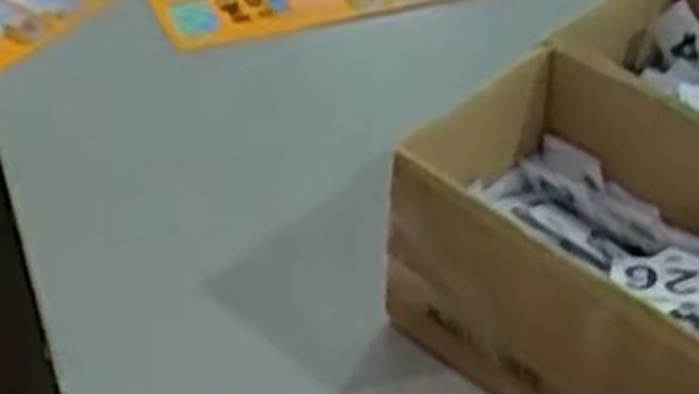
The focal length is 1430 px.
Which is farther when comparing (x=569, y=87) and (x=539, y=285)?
(x=569, y=87)

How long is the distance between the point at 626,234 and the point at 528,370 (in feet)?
0.207

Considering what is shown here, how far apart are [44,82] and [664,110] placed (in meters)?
0.255

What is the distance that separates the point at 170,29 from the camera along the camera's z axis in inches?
22.97

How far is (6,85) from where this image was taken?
584 millimetres

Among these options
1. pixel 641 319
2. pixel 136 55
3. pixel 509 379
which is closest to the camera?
pixel 641 319

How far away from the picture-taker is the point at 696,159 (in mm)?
464

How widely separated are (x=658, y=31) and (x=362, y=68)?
0.154 meters

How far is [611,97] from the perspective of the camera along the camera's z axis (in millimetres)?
470

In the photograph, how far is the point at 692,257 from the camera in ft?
1.481

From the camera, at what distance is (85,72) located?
58.7 cm

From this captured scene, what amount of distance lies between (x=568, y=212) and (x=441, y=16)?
151 mm

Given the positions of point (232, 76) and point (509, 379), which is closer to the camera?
point (509, 379)

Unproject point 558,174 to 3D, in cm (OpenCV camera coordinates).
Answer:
(7.2, -0.8, 48.9)

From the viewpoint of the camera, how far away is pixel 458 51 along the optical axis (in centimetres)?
63.5

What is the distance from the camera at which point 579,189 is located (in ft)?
1.601

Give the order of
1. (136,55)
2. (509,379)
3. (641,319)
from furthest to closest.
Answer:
(136,55), (509,379), (641,319)

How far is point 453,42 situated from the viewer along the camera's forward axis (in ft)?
2.062

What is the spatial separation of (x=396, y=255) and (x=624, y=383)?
0.083 meters

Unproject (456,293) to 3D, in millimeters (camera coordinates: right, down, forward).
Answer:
(34, 30, 447)

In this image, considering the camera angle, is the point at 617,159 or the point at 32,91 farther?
the point at 32,91

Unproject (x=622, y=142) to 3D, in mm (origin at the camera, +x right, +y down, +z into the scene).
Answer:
(92, -18, 477)

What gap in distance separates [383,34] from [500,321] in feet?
0.662
